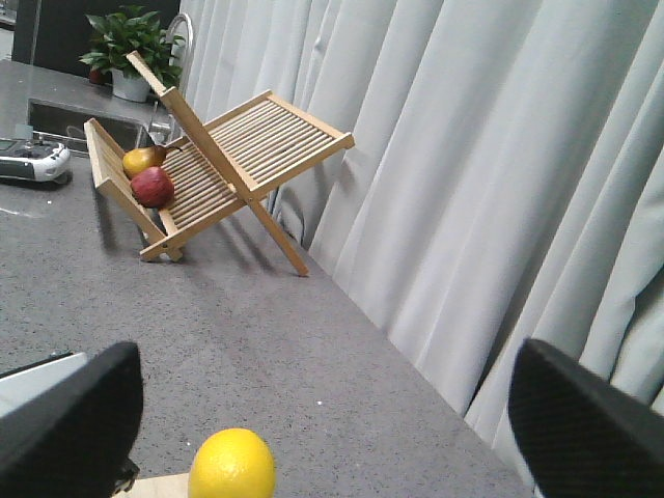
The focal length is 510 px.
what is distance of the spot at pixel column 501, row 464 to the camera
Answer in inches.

I'd say 23.5 inches.

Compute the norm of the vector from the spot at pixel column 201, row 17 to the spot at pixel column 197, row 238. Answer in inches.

Around 46.9 inches, point to point.

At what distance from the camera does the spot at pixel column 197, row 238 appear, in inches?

I'd say 37.1 inches.

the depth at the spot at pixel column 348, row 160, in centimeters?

Estimated at 93.1 centimeters.

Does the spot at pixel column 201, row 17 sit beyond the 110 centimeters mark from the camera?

Yes.

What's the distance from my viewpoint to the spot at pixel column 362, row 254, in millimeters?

I'd estimate 872 millimeters.

